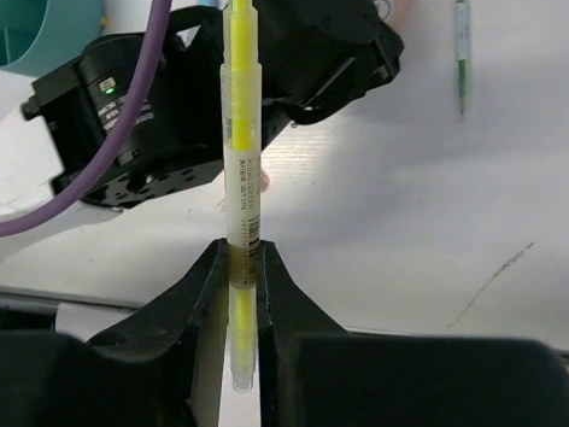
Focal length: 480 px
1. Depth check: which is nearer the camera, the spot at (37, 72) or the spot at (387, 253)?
the spot at (387, 253)
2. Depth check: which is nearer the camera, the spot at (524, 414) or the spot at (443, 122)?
the spot at (524, 414)
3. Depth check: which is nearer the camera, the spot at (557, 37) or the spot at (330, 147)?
the spot at (557, 37)
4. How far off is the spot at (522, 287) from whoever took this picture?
roughly 0.399 m
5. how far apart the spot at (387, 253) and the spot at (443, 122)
roughly 0.126 m
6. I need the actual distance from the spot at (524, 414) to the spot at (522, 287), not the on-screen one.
roughly 0.410 m
